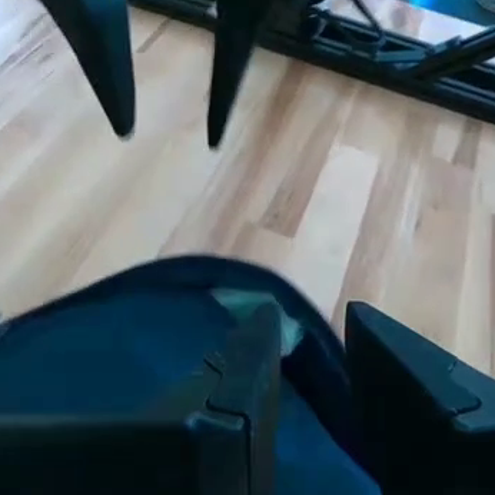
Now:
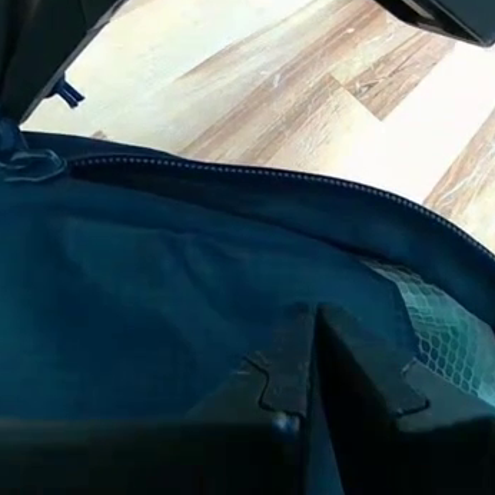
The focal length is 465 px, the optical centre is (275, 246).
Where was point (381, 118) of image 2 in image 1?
[292, 235]
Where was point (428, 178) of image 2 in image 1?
[340, 264]
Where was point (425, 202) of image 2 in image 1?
[344, 283]
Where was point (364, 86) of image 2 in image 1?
[272, 218]
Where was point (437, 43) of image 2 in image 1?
[313, 160]
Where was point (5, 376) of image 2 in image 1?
out of view
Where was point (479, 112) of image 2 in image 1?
[362, 196]
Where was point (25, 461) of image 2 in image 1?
on the gripper
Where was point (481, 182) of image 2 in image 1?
[380, 249]
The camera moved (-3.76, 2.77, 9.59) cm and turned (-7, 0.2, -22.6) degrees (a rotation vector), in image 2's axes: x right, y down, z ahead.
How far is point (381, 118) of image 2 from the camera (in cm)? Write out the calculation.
Match in image 1: (292, 235)
Lens distortion: small
With the camera's turn undone = (292, 235) rotated by (7, -0.2, 22.6) degrees = (305, 186)
Shift in x = 305 − 381 = -76 px
Pixels from centre = 305 − 275 = 30 px
Depth = (focal length × move right − pixels from centre × move ahead) / shift = (465 × (-3.76) − 30 × 9.59) / (-76) = (-1748.4 − 287.7) / (-76) = -2036.1 / (-76) = 26.8 cm
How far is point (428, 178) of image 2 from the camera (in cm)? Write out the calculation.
Match in image 1: (340, 264)
Lens distortion: small
With the camera's turn undone = (340, 264) rotated by (7, -0.2, 22.6) degrees = (338, 232)
Shift in x = 338 − 428 = -90 px
Pixels from centre = 338 − 275 = 63 px
Depth = (focal length × move right − pixels from centre × move ahead) / shift = (465 × (-3.76) − 63 × 9.59) / (-90) = (-1748.4 − 604.17) / (-90) = -2352.57 / (-90) = 26.1 cm
